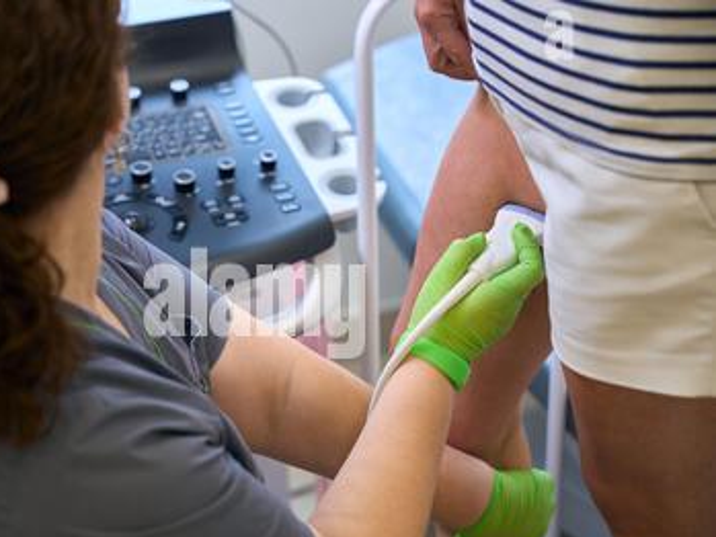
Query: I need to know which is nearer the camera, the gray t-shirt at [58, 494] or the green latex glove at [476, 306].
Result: gray t-shirt
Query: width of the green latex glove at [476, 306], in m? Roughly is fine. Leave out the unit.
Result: 0.1
